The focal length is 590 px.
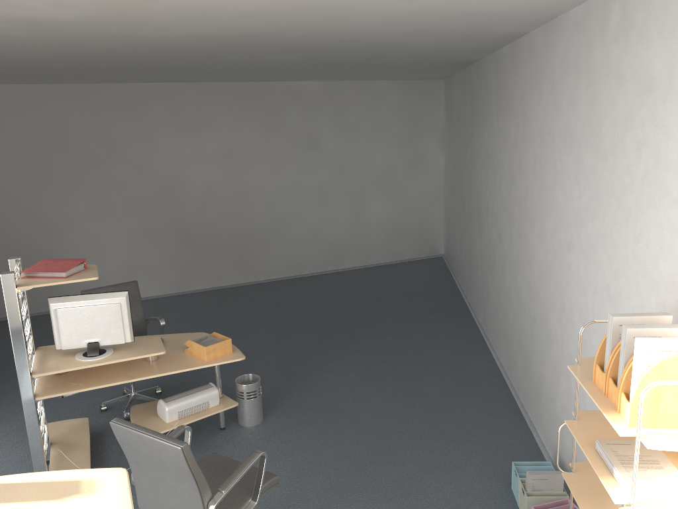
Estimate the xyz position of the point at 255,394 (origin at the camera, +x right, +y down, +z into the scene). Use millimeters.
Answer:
(-697, 1169, 4924)

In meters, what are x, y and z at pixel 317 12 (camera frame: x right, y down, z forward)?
(-0.12, -1.35, 3.26)

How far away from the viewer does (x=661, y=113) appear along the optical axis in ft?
7.99

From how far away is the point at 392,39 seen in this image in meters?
4.51

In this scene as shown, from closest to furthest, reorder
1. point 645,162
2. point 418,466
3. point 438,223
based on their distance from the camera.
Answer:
1. point 645,162
2. point 418,466
3. point 438,223

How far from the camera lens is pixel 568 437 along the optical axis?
3.75 m

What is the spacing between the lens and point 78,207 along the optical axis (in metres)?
7.87

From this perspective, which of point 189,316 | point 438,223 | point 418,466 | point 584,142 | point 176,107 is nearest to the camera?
point 584,142

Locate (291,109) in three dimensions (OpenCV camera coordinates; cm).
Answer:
(-71, -217, 879)

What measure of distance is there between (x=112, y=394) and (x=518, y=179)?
4.12 meters

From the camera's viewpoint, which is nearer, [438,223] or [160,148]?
[160,148]

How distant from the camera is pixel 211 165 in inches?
333

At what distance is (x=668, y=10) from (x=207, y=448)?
13.1 feet

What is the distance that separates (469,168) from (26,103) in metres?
5.64

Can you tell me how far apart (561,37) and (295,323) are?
4575 mm

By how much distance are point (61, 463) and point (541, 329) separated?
11.6 ft

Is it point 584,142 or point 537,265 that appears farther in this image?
point 537,265

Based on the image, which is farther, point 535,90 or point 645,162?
point 535,90

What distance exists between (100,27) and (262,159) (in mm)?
5275

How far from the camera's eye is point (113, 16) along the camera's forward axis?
124 inches

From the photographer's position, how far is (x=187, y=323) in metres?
7.36

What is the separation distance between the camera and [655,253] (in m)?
2.52

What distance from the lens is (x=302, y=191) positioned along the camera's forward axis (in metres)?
9.10
